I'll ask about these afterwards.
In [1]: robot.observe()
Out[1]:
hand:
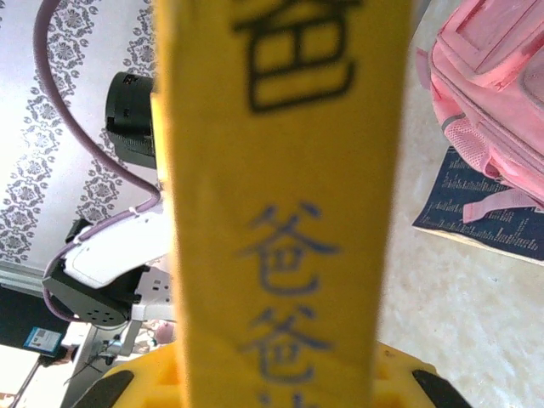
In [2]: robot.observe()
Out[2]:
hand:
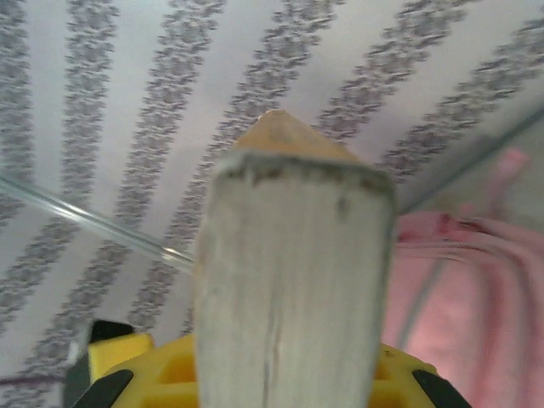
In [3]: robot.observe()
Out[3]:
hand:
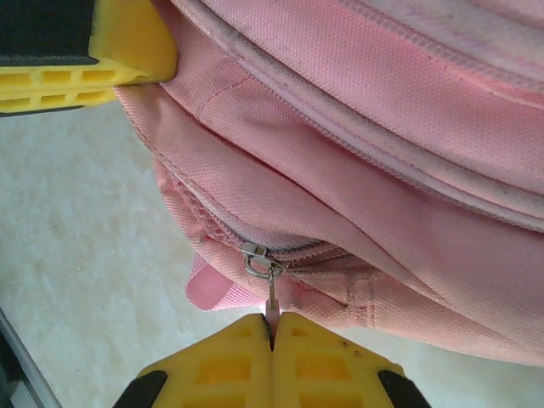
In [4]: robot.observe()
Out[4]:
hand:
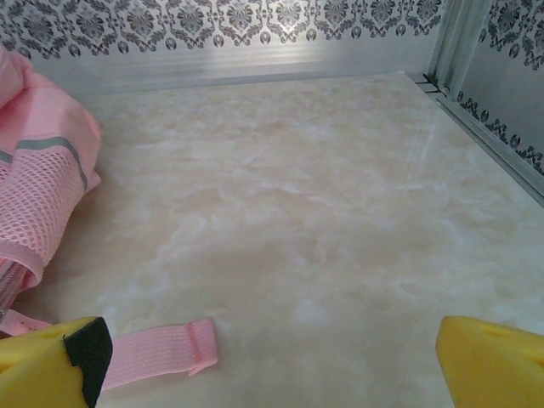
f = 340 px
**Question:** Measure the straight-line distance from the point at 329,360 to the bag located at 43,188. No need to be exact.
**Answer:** 19 centimeters

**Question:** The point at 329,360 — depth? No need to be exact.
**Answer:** 17 centimeters

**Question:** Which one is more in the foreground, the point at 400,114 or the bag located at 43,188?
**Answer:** the bag located at 43,188

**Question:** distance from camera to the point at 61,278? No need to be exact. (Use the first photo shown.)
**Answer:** 37 centimeters

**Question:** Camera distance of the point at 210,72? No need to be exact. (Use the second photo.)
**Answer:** 52 centimeters

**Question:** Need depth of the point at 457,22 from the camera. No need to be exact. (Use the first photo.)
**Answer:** 39 centimeters

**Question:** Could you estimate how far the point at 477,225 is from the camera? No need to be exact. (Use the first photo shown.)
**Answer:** 39 centimeters

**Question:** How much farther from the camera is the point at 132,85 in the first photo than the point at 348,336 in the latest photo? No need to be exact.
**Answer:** 7 centimeters

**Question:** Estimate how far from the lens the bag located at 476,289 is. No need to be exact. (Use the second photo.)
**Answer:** 28 centimeters

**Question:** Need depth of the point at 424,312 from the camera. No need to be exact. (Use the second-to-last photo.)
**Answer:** 10 centimeters

